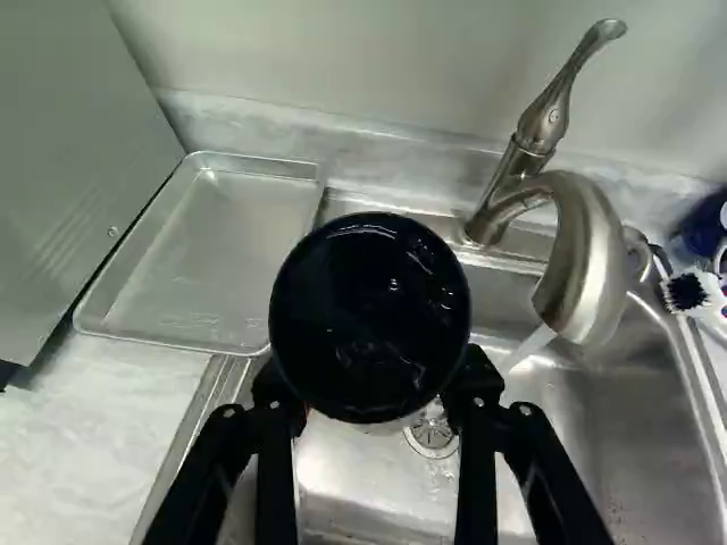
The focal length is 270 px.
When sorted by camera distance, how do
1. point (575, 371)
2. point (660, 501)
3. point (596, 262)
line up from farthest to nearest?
point (575, 371) > point (660, 501) > point (596, 262)

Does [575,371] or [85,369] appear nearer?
[85,369]

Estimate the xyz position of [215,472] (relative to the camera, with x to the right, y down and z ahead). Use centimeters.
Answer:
(-5.9, 6.9, 9.9)

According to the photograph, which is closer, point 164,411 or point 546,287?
point 546,287

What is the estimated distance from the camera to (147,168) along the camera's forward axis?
369mm

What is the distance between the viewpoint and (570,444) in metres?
0.448

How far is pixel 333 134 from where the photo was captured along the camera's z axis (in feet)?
1.333

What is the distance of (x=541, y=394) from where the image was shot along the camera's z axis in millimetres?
504

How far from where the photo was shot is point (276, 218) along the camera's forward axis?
0.417m

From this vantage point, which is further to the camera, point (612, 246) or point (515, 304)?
point (515, 304)

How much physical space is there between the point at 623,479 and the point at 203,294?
2.058ft

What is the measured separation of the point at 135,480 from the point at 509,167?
0.500 m

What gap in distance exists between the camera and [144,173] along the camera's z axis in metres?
0.366

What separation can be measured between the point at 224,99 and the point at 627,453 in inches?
30.91

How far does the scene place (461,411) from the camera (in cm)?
12.3

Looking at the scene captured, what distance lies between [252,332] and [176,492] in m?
0.243

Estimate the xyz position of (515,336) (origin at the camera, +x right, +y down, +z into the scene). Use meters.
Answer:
(0.271, 0.103, 0.529)

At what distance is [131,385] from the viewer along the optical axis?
29.5 cm

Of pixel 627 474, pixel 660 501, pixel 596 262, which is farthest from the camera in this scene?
pixel 627 474

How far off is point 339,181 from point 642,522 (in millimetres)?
645

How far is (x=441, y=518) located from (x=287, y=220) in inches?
19.66

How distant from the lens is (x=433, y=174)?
432mm

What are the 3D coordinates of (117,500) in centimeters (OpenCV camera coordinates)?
(-24.3, 20.4, 24.7)
